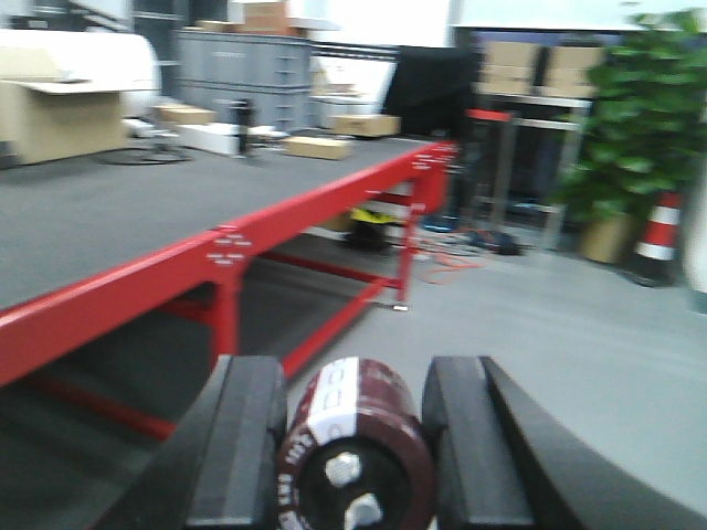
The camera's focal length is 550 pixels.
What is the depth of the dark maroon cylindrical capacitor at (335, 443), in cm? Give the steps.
Physical size: about 2.6 cm
Edges: (283, 443), (426, 443)
Size in pixels = 426 - 283 = 143 px
Distance from the camera = focal length * physical size / size in pixels = 550 * 2.6 / 143 = 10.0 cm
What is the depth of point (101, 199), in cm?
124.3
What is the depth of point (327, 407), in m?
0.100
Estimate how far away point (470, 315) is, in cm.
302.9
